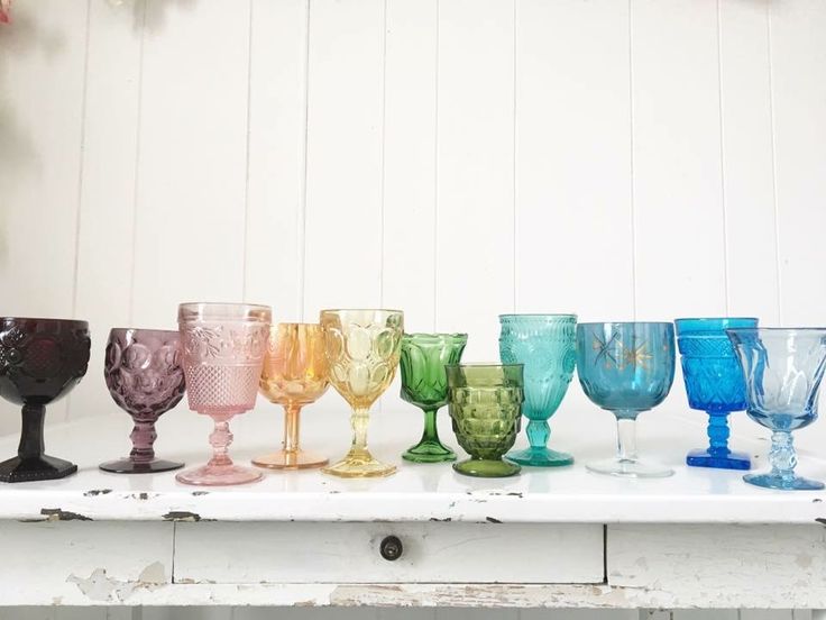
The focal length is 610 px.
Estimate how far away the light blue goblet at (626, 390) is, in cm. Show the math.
Edges: (627, 322), (627, 477)
Physical size ≈ 17.5 cm
Size in the image = 477 − 322 = 155 px
Depth = focal length × physical size ÷ size in the image = 610 × 17.5 ÷ 155 = 68.9 cm
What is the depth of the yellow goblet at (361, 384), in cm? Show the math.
Edges: (362, 308), (362, 478)
Physical size ≈ 18.5 cm
Size in the image = 478 − 308 = 170 px
Depth = focal length × physical size ÷ size in the image = 610 × 18.5 ÷ 170 = 66.4 cm
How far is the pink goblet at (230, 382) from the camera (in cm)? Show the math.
Edges: (224, 303), (223, 486)
Physical size ≈ 19.1 cm
Size in the image = √((224 − 223)² + (486 − 303)²) = 183 px
Depth = focal length × physical size ÷ size in the image = 610 × 19.1 ÷ 183 = 63.7 cm
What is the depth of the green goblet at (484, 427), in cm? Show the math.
Edges: (484, 363), (484, 477)
Physical size ≈ 12.3 cm
Size in the image = 477 − 363 = 114 px
Depth = focal length × physical size ÷ size in the image = 610 × 12.3 ÷ 114 = 65.8 cm
